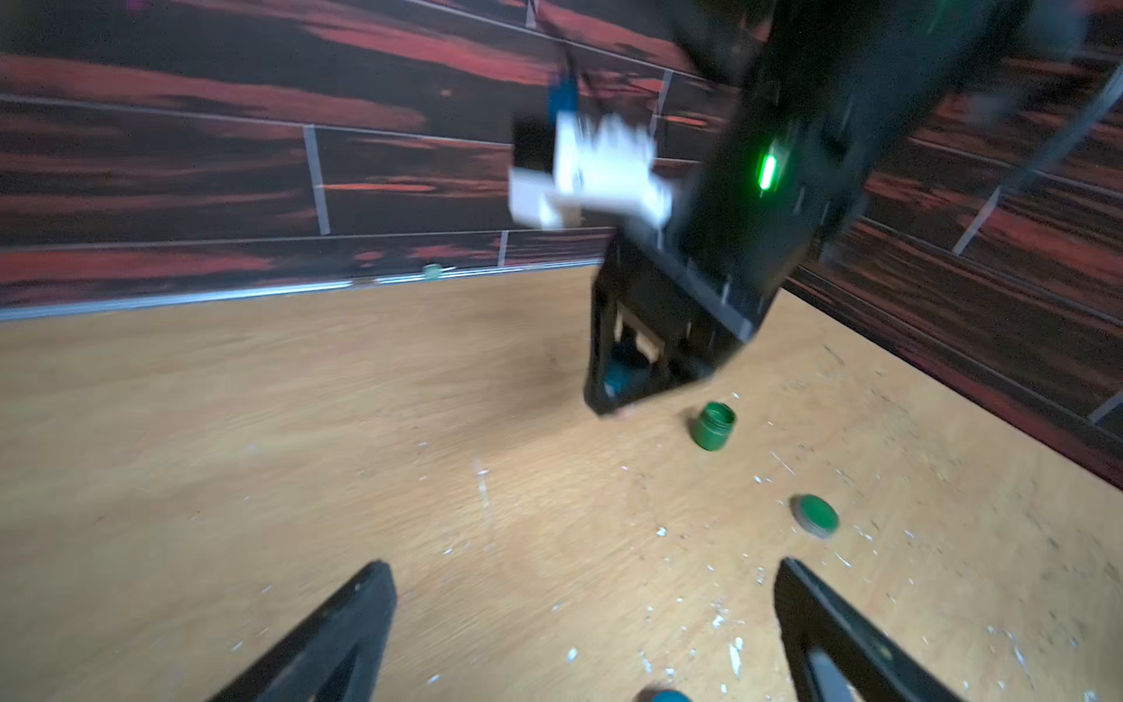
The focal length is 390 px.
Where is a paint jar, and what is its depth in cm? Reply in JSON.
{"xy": [711, 430], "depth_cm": 35.8}
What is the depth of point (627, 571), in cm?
26.8
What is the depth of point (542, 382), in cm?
39.5
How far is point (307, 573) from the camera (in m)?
0.227
